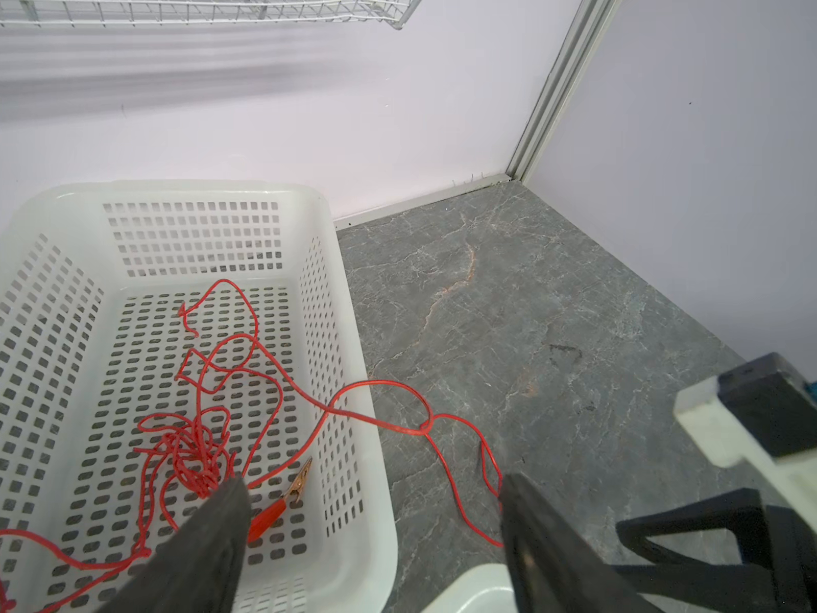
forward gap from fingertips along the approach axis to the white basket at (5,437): 4.5 inches
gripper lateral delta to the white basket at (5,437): left: 9.7 inches
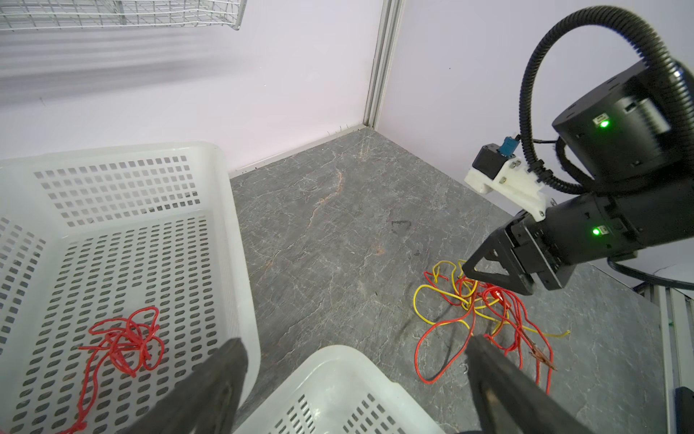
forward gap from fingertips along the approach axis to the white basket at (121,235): 9.8 inches
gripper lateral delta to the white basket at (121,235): left: 13.2 inches
